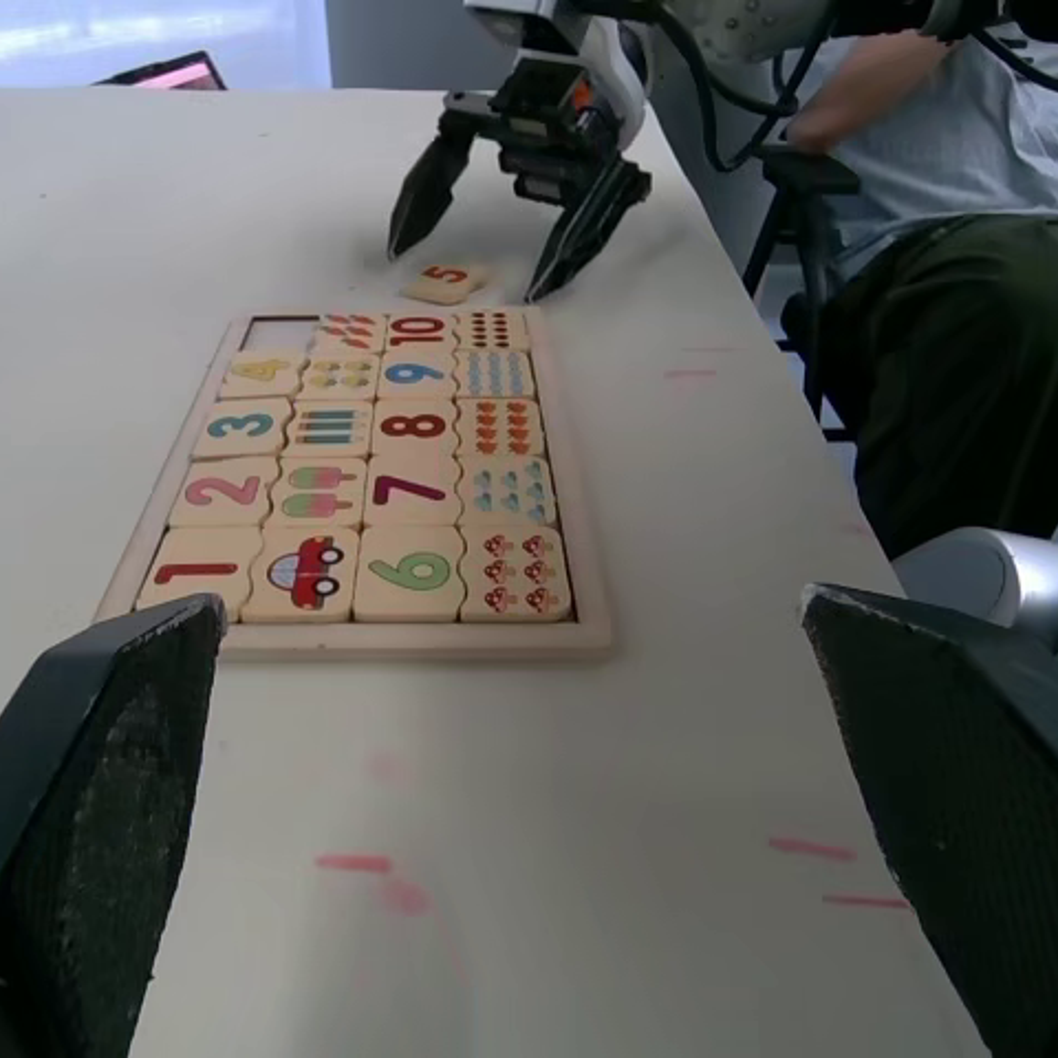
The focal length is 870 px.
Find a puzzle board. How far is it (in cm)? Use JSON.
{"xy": [369, 483], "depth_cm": 26.0}
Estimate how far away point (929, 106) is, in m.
1.043
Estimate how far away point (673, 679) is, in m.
0.206
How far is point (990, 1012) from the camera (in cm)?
7.1
